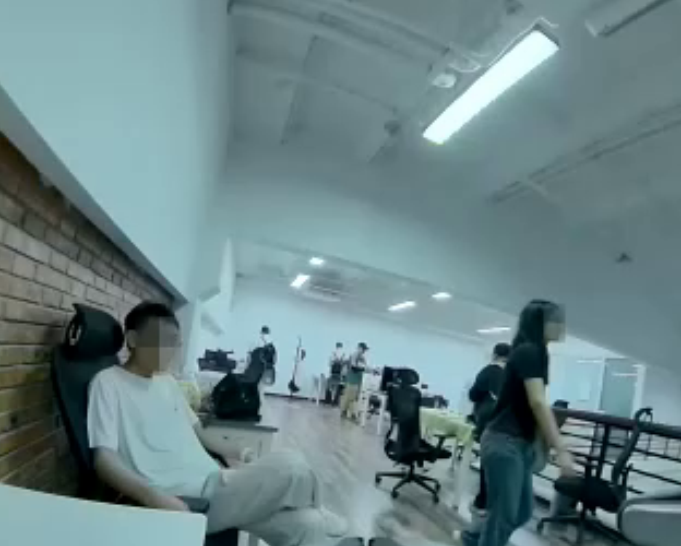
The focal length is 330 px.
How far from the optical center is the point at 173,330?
3.862ft

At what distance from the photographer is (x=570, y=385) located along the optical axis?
3.889m

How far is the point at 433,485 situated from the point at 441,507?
40.1 centimetres

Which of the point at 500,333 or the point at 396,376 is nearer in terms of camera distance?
the point at 396,376

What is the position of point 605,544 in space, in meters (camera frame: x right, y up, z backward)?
(2.125, -1.956, -1.507)

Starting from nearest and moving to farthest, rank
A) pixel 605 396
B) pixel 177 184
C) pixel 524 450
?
1. pixel 524 450
2. pixel 177 184
3. pixel 605 396

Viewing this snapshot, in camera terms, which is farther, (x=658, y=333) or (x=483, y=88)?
(x=658, y=333)

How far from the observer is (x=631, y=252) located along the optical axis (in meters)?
3.651

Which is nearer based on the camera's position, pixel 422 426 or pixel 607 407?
pixel 422 426

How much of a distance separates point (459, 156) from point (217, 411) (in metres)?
3.095

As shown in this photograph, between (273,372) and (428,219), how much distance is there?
3053 mm

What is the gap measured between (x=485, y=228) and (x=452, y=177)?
64.3 cm

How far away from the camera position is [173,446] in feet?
3.253

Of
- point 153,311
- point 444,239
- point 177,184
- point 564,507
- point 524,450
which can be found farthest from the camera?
point 444,239

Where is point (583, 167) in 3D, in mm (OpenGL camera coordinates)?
(2259, 1156, -2811)

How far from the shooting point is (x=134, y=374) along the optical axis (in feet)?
3.481

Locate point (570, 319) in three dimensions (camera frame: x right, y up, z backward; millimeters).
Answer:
(2762, -413, -3460)

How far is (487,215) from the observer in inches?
140.46

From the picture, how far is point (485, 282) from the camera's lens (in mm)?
3345

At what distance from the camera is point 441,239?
3.368 m

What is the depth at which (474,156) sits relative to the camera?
3173 millimetres

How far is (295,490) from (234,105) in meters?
3.003

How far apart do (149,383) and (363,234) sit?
2.417 meters
